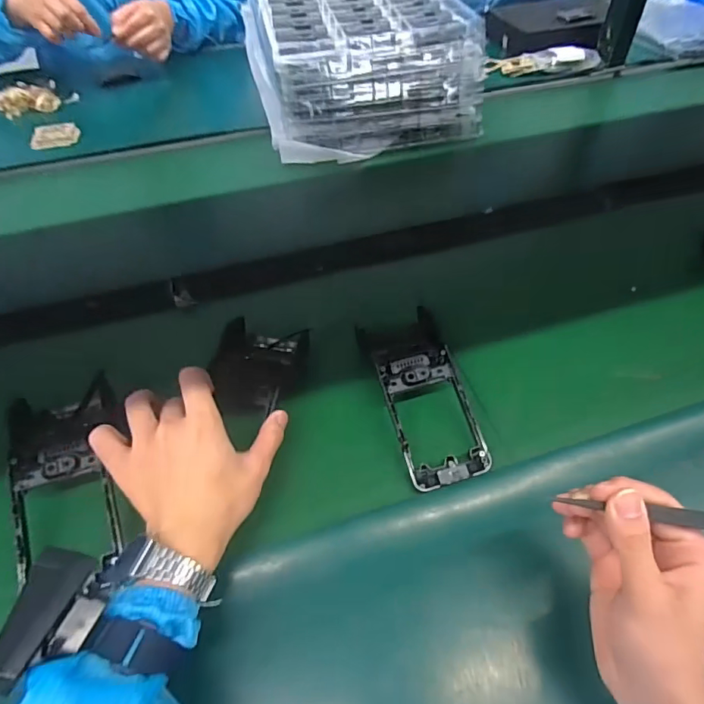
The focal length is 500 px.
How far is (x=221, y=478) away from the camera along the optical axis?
1.189 ft

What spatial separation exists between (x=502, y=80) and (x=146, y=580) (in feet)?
3.159

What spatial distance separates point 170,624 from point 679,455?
15.95 inches

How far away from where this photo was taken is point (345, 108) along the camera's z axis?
728mm

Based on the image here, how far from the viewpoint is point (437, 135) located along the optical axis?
773 millimetres

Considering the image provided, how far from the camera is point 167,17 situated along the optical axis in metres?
0.906

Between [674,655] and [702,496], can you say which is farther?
[702,496]

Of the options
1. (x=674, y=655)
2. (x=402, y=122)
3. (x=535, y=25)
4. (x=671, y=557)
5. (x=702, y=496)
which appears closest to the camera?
(x=674, y=655)

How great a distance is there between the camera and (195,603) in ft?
1.044

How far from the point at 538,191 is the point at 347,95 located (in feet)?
2.021

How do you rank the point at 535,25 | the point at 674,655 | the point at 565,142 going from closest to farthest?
the point at 674,655 → the point at 535,25 → the point at 565,142

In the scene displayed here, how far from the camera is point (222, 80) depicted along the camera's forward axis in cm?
108.8

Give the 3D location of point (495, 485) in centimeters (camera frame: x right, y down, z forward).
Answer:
(12.0, 11.2, 40.2)

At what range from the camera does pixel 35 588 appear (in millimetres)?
280

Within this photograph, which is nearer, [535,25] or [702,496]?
[702,496]

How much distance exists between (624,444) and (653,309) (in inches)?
8.04

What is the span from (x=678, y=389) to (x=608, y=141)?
864 millimetres

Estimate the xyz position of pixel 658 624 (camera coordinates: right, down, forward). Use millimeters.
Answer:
(164, 146, 245)

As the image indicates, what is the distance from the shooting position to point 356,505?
15.77 inches

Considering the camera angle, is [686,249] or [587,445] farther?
[686,249]

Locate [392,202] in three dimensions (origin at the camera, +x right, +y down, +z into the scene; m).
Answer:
(0.069, -0.241, 0.821)

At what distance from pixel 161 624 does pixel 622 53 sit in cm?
109.2

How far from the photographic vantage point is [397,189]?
811 mm
